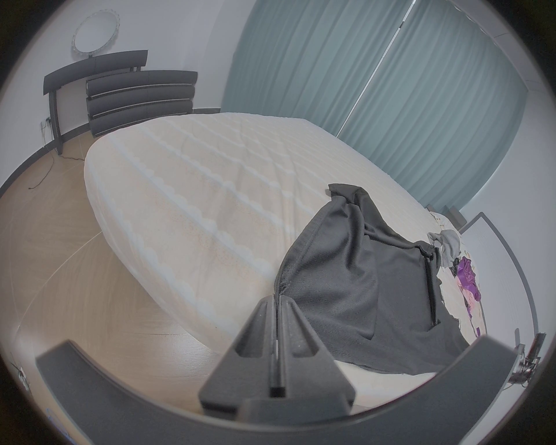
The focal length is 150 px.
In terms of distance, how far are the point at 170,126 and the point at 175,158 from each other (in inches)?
6.86

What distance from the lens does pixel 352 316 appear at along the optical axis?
0.474ft

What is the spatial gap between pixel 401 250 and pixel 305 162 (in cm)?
35.6

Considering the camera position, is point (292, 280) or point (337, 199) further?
point (337, 199)

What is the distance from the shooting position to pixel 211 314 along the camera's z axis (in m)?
0.12

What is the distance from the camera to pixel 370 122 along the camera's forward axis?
114.8 centimetres

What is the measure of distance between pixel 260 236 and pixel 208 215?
7.5 centimetres

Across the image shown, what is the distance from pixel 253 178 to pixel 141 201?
18.7 cm

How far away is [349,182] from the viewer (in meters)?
0.46

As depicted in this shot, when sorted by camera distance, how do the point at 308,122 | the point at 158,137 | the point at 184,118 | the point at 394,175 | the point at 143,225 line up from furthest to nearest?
1. the point at 394,175
2. the point at 308,122
3. the point at 184,118
4. the point at 158,137
5. the point at 143,225

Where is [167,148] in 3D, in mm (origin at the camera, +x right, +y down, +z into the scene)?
(-219, -147, 239)

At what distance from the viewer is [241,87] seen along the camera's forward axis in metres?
1.48

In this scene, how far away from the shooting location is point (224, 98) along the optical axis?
1.65 metres

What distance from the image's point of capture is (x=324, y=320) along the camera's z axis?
0.13 metres

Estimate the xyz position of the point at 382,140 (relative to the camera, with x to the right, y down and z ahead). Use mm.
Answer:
(1043, -813, 1187)

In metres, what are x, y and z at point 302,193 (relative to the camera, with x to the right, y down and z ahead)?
(0.051, -0.058, 0.300)

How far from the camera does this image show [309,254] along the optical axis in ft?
0.58

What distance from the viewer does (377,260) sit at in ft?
0.81

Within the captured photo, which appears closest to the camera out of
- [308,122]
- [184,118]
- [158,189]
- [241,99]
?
[158,189]

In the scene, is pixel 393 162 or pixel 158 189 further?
pixel 393 162

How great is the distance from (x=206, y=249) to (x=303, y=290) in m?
0.12

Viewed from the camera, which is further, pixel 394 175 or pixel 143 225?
pixel 394 175

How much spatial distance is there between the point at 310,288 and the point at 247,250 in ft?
0.28
